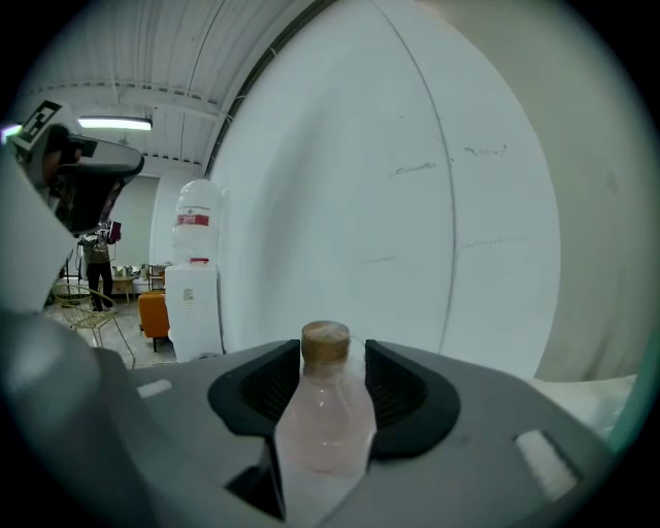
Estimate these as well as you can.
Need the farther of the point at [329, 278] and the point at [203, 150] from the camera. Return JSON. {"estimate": "point at [203, 150]"}
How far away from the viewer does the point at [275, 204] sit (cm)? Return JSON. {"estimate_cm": 31.7}
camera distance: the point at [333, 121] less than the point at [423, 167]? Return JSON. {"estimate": false}
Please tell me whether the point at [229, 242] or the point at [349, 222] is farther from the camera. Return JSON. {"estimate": "point at [229, 242]"}
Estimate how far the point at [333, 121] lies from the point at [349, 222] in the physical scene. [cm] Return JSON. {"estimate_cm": 18.4}
